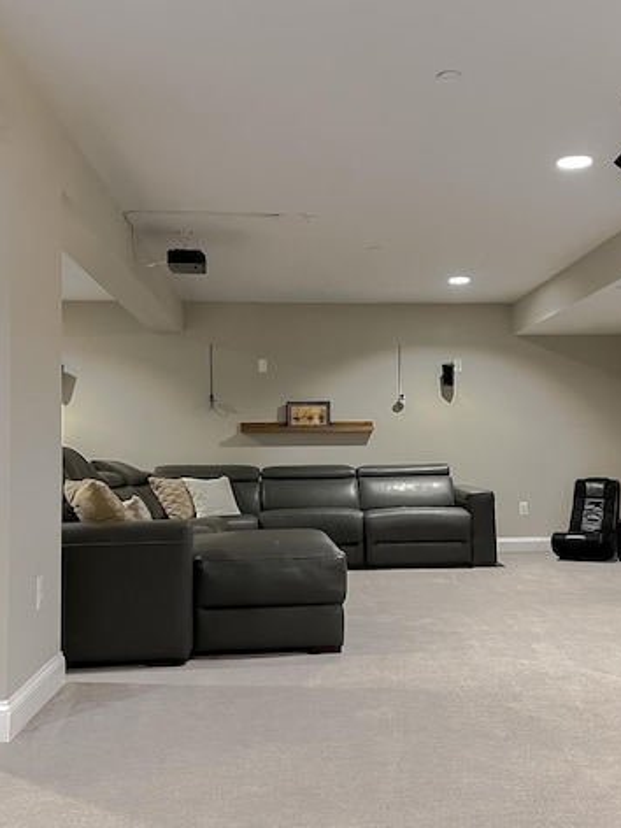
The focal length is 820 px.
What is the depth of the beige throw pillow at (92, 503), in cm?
387.9
